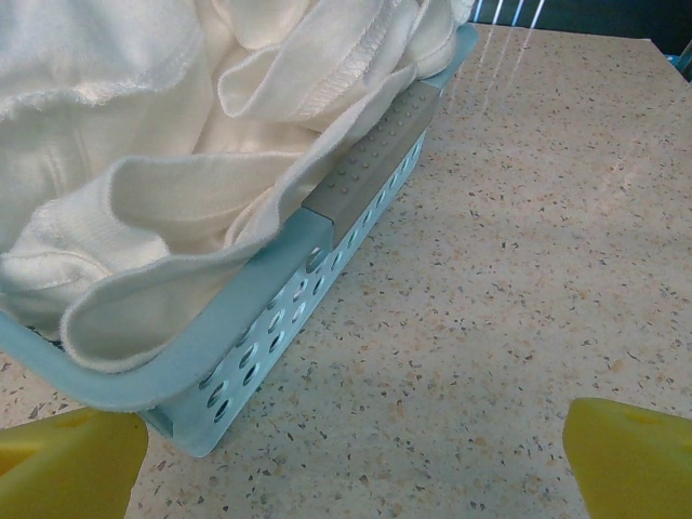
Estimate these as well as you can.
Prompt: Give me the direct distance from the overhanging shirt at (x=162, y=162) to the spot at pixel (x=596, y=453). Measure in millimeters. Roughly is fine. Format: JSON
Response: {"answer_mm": 116}

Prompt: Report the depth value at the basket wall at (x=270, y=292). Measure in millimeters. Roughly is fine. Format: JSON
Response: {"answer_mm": 96}

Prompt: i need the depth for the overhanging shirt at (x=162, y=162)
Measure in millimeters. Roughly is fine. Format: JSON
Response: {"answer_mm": 105}

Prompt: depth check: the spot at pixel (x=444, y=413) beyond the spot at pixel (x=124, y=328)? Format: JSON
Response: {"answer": true}

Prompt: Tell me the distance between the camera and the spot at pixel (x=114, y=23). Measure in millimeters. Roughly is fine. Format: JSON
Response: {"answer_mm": 110}

